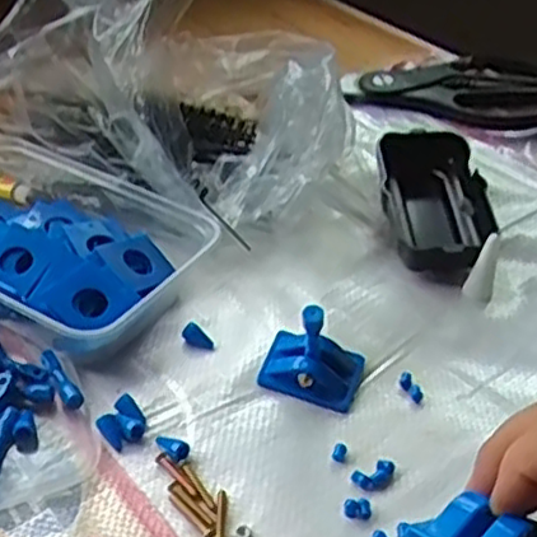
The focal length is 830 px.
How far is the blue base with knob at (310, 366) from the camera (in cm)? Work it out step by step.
Edge pixels: (273, 340), (363, 378)
Actual size ≈ 4.5 cm
Apparent size = √((363 − 273)² + (378 − 340)²) = 98 px
Distance from the camera = focal length × actual size ÷ apparent size = 830 × 4.5 ÷ 98 = 38.1 cm
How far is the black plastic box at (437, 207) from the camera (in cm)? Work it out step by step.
Edge pixels: (417, 131), (457, 283)
Actual size ≈ 8.8 cm
Apparent size = √((457 − 417)² + (283 − 131)²) = 157 px
Distance from the camera = focal length × actual size ÷ apparent size = 830 × 8.8 ÷ 157 = 46.5 cm
